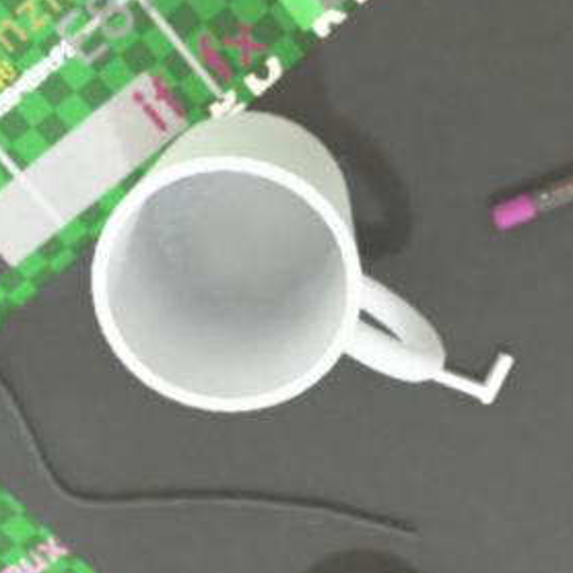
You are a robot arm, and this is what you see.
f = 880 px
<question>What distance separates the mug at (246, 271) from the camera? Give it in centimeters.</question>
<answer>31.2 centimeters</answer>
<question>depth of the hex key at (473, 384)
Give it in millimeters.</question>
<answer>323 millimeters</answer>
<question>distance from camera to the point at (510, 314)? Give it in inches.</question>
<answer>12.5 inches</answer>
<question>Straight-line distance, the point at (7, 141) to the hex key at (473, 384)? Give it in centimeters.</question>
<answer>18.7 centimeters</answer>
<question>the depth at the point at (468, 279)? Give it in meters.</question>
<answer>0.314 meters</answer>
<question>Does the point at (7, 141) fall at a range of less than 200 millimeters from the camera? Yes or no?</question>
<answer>no</answer>
